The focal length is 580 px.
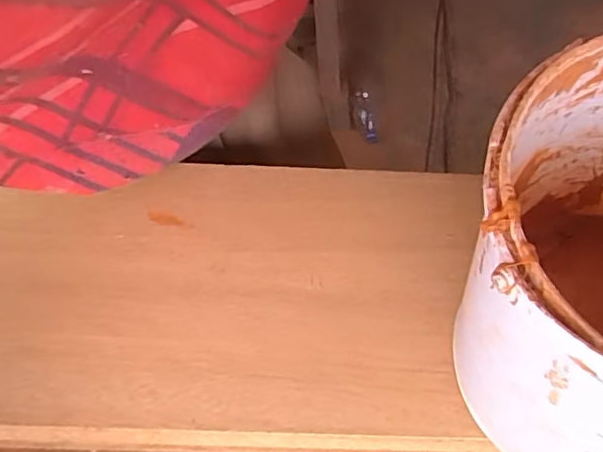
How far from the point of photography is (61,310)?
0.423 metres

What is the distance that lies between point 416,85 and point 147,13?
141.3 centimetres

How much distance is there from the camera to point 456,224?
40.2cm

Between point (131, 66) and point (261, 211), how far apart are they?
134 mm

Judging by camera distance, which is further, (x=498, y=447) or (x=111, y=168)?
(x=111, y=168)

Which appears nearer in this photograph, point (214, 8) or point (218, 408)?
point (214, 8)

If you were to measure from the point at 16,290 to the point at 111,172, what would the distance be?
0.329ft

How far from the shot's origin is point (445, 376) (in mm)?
356

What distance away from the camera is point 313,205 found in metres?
0.442

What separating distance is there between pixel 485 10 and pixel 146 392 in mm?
1586

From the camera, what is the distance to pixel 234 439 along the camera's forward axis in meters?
0.365

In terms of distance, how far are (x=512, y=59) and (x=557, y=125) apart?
4.454 feet

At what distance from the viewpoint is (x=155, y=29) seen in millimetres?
340

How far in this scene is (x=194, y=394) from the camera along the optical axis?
0.378 metres

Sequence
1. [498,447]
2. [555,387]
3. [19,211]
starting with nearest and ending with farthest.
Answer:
1. [555,387]
2. [498,447]
3. [19,211]

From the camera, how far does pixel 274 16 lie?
347mm

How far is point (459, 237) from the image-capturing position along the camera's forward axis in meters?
0.397

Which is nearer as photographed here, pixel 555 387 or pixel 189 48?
pixel 555 387

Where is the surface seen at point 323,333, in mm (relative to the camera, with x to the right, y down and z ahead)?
(17, 72, 388)

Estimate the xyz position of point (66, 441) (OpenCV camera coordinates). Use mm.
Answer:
(-139, 133, 385)

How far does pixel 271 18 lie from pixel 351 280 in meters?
0.172

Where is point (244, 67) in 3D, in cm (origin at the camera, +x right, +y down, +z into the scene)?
(-3.0, -9.4, 37.2)

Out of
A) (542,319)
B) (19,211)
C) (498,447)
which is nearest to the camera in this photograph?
(542,319)
